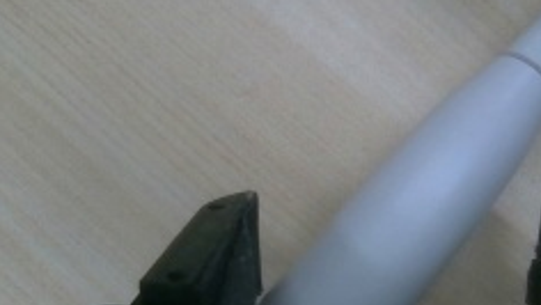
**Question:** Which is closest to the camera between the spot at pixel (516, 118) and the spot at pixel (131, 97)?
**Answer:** spot at pixel (516, 118)

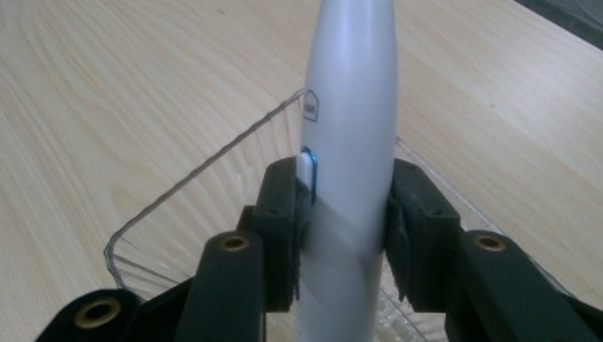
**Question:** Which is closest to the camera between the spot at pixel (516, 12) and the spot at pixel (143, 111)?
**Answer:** spot at pixel (143, 111)

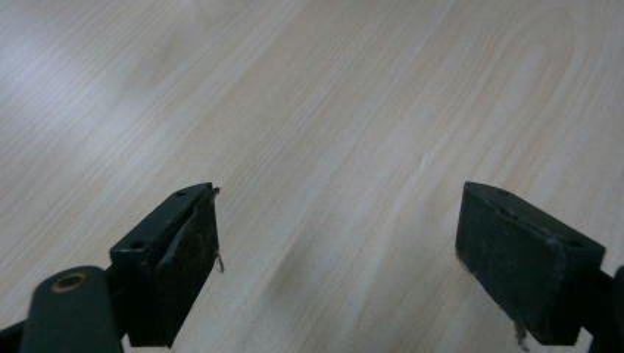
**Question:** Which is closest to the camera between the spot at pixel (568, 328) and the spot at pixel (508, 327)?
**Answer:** spot at pixel (568, 328)

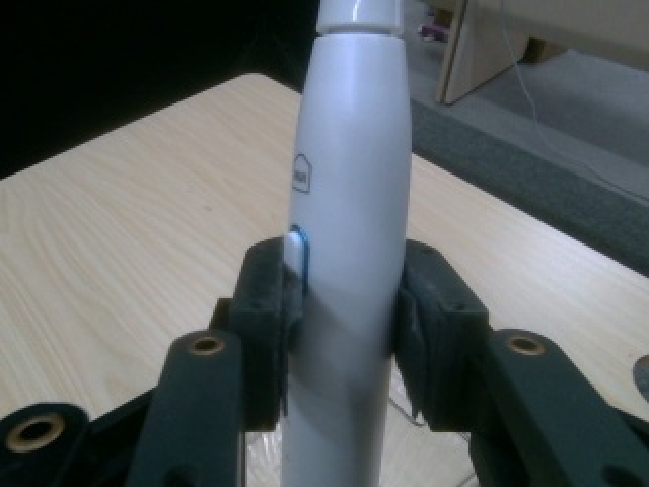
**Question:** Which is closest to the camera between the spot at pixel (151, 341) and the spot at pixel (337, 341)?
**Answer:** spot at pixel (337, 341)

